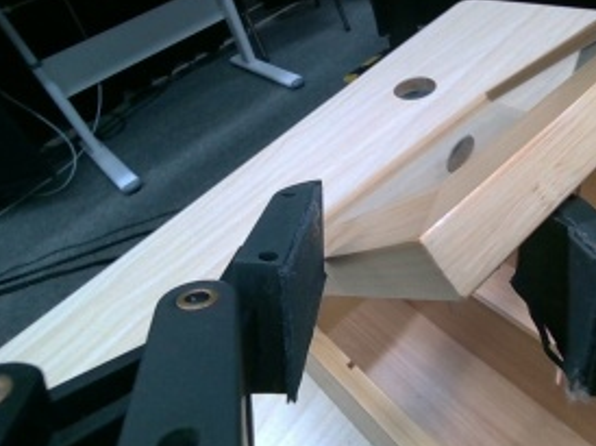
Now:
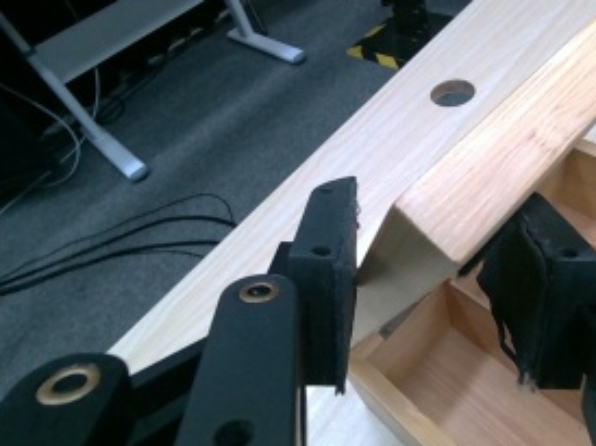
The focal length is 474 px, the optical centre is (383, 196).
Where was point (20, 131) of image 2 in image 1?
[19, 140]
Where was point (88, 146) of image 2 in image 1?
[85, 159]
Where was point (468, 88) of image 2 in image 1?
[431, 84]
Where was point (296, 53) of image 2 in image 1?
[295, 78]
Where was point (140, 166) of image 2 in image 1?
[133, 179]
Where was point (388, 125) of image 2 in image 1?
[351, 114]
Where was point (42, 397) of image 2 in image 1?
on the gripper
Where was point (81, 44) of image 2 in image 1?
[87, 60]
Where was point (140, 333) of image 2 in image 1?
[88, 292]
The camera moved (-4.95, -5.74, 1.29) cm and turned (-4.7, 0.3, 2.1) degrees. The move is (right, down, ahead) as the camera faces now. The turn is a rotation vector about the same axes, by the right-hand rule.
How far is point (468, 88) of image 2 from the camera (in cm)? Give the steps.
In image 1: (431, 84)
Lens distortion: small
Corrected for the turn = (431, 84) rotated by (4.7, -0.3, -2.1) degrees = (425, 40)
Parallax in y = 40 − 88 = -48 px
Pixels from centre = 40 − 196 = -156 px
Depth = (focal length × move down − pixels from centre × move ahead) ÷ parallax = (474 × (-5.74) − (-156) × 1.29) ÷ (-48) = (-2720.76 − (-201.24)) ÷ (-48) = -2519.52 ÷ (-48) = 52.5 cm
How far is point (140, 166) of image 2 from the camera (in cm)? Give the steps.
In image 1: (133, 179)
Lens distortion: small
Corrected for the turn = (133, 179) rotated by (4.7, -0.3, -2.1) degrees = (127, 149)
Parallax in y = 149 − 166 = -17 px
Pixels from centre = 149 − 196 = -47 px
Depth = (focal length × move down − pixels from centre × move ahead) ÷ parallax = (474 × (-5.74) − (-47) × 1.29) ÷ (-17) = (-2720.76 − (-60.63)) ÷ (-17) = -2660.13 ÷ (-17) = 156.5 cm
